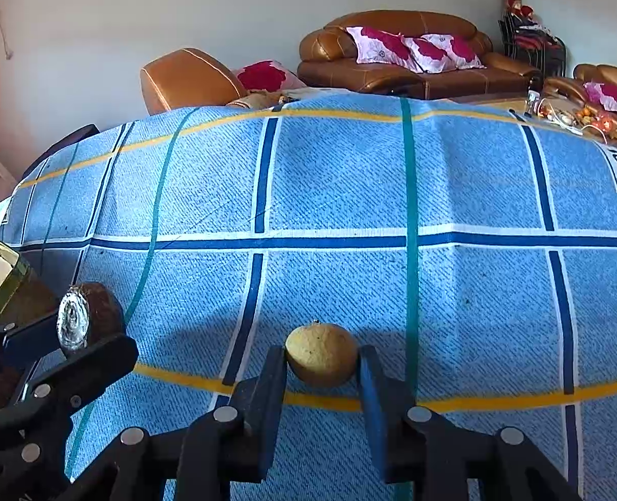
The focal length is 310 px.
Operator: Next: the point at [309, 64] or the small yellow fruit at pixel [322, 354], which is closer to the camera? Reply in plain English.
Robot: The small yellow fruit at pixel [322, 354] is nearer.
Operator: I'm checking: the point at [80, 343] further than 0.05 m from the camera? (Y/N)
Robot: Y
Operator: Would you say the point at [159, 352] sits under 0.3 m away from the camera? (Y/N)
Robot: Y
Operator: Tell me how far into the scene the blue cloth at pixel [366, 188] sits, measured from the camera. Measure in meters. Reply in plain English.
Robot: The blue cloth at pixel [366, 188] sits about 0.15 m away.
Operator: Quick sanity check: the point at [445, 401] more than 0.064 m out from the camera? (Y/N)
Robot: Y
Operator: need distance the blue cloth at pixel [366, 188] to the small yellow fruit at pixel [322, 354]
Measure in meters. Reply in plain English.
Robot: About 0.09 m apart.
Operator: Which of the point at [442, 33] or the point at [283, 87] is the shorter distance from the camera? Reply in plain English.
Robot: The closer one is the point at [283, 87].
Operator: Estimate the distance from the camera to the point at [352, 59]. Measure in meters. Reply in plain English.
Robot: Close to 1.87 m.
